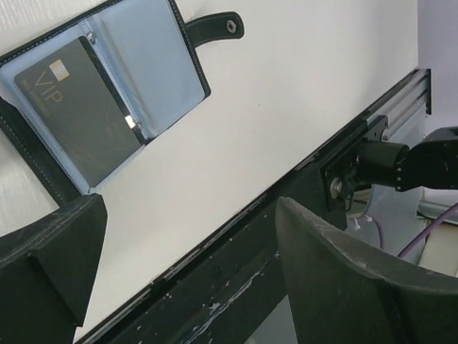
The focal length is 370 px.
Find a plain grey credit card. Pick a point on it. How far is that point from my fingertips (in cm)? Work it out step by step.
Where the fingertips would meet: at (189, 200), depth ≈ 15.0 cm
Plain grey credit card: at (69, 90), depth ≈ 23.1 cm
Forward = object depth - fingertip depth = 23.1 - 15.0 = 8.1 cm
Right of the fingertips ≈ -7.8 cm
Down from the fingertips ≈ -6.0 cm
Straight-line distance = √(forward² + right² + down²) = √(8.1² + (-7.8)² + (-6.0)²) = 12.7 cm
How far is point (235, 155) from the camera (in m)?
0.363
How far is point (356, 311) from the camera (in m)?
0.070
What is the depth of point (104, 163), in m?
0.254
